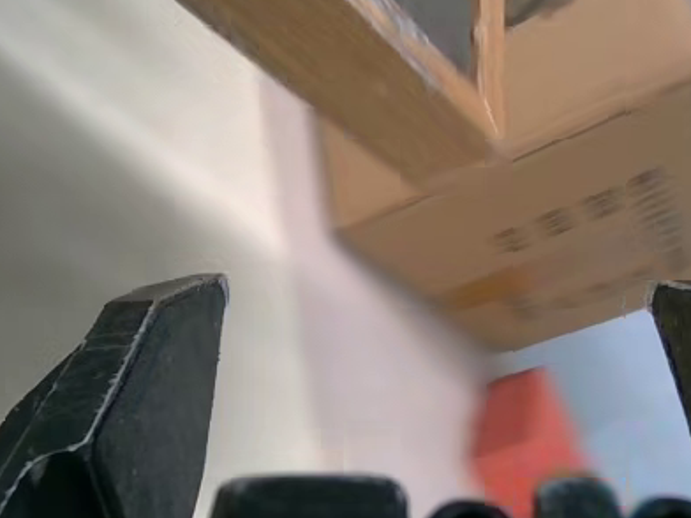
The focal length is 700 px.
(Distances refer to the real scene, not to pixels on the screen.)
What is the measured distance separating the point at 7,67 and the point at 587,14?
27.8 centimetres

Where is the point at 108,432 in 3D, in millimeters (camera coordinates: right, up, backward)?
(-21, -16, -63)

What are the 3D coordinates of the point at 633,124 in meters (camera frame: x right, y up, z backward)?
(0.139, 0.065, -0.329)

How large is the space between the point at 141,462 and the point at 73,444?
0.45 inches

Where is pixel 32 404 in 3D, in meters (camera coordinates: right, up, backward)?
(-0.029, -0.014, -0.066)

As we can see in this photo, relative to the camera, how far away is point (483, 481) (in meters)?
0.425

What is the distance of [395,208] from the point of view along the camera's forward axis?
1.181 ft

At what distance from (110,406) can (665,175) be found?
364mm

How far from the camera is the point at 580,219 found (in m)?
0.388

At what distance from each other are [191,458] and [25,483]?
0.032 m

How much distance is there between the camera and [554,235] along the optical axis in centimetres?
39.7

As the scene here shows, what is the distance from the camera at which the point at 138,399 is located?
7.0 cm

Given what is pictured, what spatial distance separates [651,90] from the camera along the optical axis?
0.319 meters

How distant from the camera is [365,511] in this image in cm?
5.3

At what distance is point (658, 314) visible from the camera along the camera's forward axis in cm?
10.4

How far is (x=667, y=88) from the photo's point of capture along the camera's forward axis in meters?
0.316
